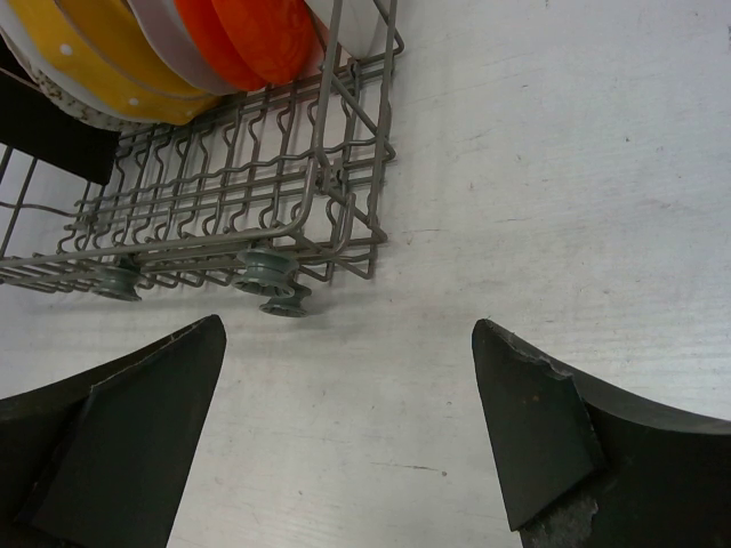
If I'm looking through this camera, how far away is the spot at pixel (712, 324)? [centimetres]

19.0 centimetres

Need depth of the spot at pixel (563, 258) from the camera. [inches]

9.0 inches

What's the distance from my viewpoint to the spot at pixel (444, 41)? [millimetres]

304 millimetres

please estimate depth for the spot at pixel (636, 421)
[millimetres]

67 millimetres

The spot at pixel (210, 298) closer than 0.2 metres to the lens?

no

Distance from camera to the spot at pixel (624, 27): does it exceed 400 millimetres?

no

